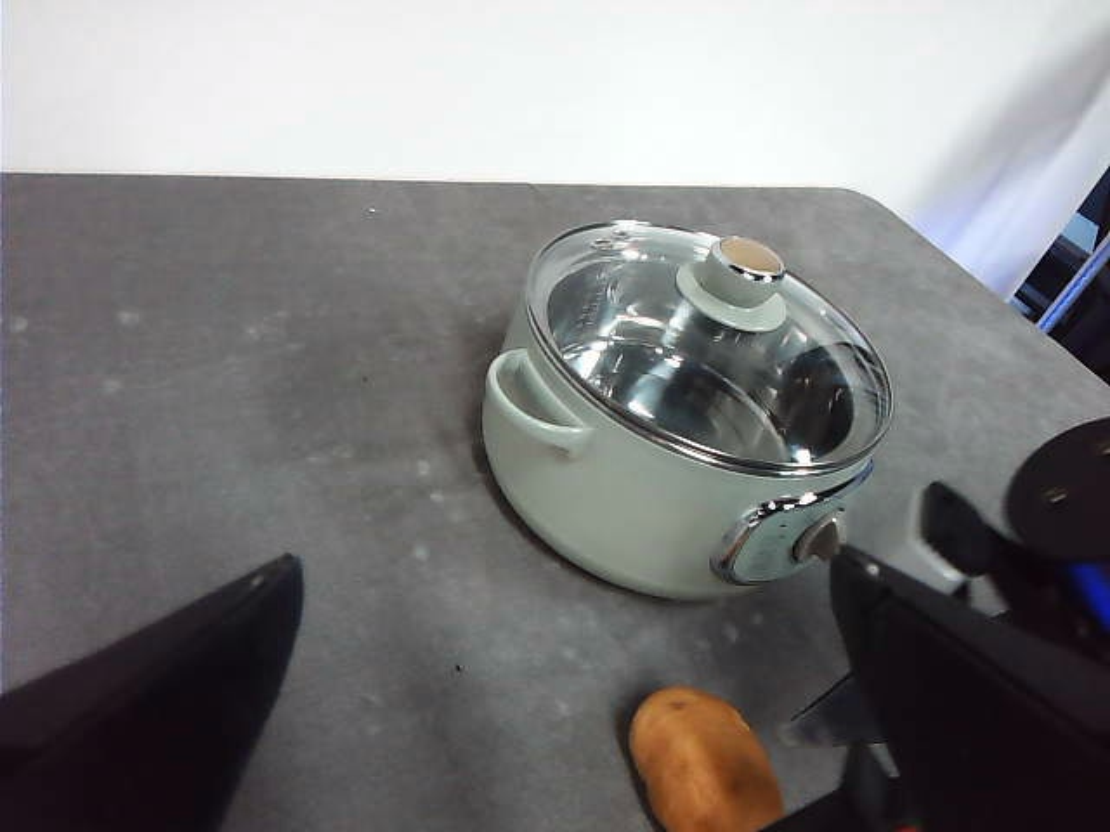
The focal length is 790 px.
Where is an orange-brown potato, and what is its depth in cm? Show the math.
Location: (703, 763)
Endpoints: (646, 783), (758, 741)
Size in pixels = √((758 - 646)² + (783 - 741)²) = 120 px
Physical size ≈ 5.9 cm
Distance from the camera = focal length · physical size / size in pixels = 790 · 5.9 / 120 = 38.8 cm
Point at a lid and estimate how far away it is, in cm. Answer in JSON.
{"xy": [696, 385], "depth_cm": 59.7}
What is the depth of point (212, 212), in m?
0.673
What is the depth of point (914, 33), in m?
0.990
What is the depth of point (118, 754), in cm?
8.5
